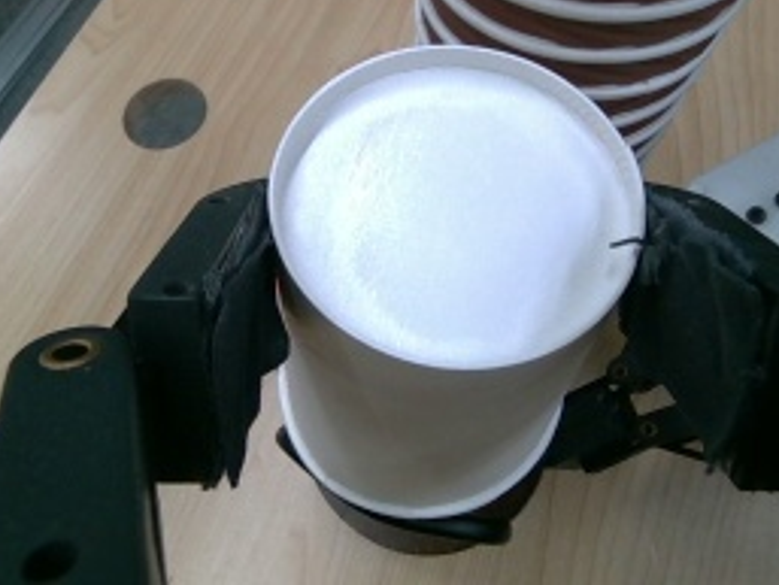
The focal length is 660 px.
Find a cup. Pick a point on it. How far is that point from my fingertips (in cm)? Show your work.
Where the fingertips would meet: at (443, 233), depth ~ 11.2 cm
Cup: at (459, 189), depth ~ 10.0 cm
Forward = object depth - fingertip depth = 10.0 - 11.2 = -1.2 cm
Right of the fingertips ~ 0.1 cm
Down from the fingertips ~ -0.7 cm
Total distance = sqrt(forward**2 + right**2 + down**2) = sqrt((-1.2)**2 + 0.1**2 + (-0.7)**2) = 1.4 cm
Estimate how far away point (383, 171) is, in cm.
10.1
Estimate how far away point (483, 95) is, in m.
0.113
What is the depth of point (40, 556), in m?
0.048
